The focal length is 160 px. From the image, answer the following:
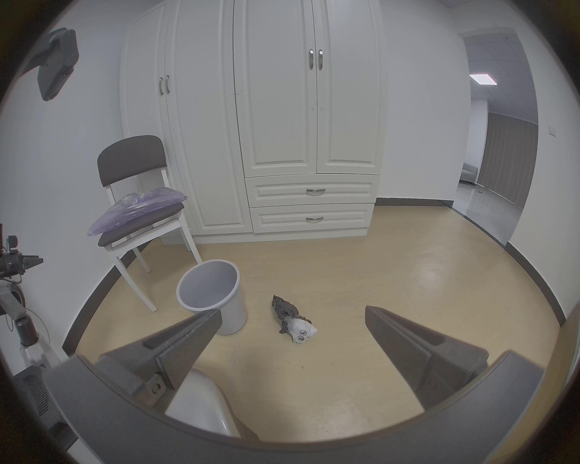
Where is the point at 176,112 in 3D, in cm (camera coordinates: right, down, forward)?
(-60.3, -64.1, 58.9)

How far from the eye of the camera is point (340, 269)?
0.82 meters

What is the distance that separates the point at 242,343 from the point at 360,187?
984mm

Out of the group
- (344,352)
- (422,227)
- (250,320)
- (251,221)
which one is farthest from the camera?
(422,227)

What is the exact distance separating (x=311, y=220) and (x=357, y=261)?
0.38 meters

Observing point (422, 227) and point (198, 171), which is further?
point (422, 227)

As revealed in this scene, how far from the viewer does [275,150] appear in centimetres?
75.5

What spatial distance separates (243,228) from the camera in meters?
1.00

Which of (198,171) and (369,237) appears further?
(369,237)

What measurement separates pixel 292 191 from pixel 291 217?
164mm

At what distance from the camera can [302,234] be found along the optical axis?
1.05m

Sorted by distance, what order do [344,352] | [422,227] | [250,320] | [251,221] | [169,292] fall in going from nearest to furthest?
1. [344,352]
2. [250,320]
3. [169,292]
4. [251,221]
5. [422,227]

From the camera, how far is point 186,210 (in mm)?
909

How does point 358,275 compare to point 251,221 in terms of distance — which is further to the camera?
point 251,221

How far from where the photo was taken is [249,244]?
1.06m

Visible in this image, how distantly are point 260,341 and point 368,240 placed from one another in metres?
0.92

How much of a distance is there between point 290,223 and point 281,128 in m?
0.56

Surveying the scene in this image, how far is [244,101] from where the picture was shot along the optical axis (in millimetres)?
607

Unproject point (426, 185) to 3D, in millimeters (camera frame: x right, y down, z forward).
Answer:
(1570, -539, 1396)

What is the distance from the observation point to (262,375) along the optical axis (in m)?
0.41

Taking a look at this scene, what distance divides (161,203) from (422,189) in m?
2.25

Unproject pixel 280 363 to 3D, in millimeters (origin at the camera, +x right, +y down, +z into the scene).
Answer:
(-33, 457, 448)

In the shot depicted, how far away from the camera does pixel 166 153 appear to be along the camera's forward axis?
70.0 cm
